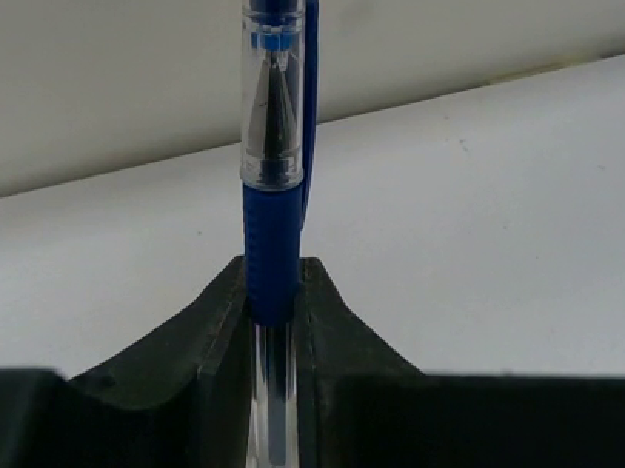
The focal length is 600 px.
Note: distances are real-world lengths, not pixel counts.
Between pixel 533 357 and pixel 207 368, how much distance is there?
12.10 inches

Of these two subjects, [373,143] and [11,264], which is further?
[373,143]

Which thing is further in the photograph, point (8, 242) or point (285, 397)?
point (8, 242)

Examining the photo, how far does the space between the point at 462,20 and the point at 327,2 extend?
0.11 m

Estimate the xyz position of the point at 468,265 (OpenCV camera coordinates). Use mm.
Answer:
(95, 19, 373)

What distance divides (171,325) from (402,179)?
31.4cm

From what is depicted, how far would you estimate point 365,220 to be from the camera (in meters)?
0.38

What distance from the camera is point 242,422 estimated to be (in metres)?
0.12

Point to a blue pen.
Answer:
[273,114]

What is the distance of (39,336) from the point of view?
0.31 metres

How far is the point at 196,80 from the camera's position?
334 millimetres

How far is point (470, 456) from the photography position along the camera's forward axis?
0.03 m

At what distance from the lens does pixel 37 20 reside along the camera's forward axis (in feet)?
0.85

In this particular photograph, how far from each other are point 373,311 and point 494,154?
0.15 metres

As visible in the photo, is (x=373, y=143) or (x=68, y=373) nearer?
(x=68, y=373)

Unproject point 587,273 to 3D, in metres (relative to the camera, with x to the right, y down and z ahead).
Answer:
(0.172, 0.024, 0.382)

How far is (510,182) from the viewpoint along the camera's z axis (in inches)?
16.10

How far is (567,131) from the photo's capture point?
0.44 m
